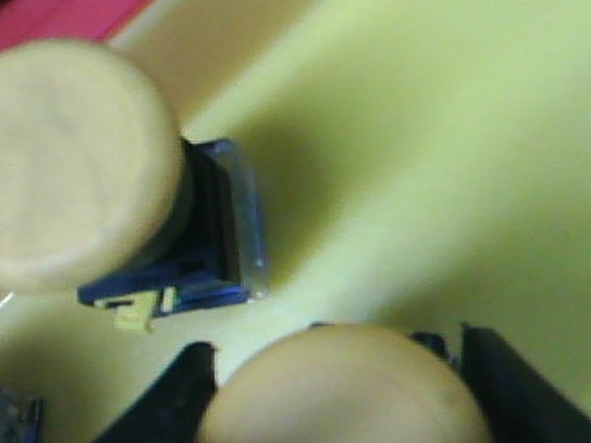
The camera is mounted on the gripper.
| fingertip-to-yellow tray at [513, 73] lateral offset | 4 centimeters right. |
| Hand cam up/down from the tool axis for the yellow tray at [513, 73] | Up. |
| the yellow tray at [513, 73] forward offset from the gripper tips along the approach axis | 8 centimeters. |
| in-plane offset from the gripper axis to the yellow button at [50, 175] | 4 centimeters left and 4 centimeters up. |
